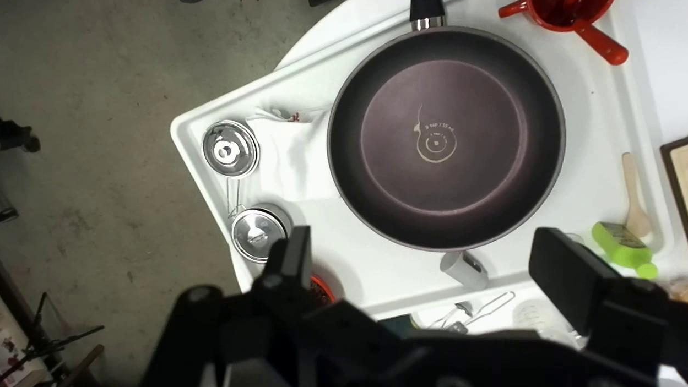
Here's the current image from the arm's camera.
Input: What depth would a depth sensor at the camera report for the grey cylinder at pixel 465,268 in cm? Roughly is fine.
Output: 64 cm
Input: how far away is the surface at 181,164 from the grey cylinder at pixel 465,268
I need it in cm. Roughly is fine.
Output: 133 cm
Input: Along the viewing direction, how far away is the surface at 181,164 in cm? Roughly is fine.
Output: 163 cm
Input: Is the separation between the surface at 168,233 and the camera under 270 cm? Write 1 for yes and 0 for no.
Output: 1
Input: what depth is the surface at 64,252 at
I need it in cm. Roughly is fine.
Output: 197 cm
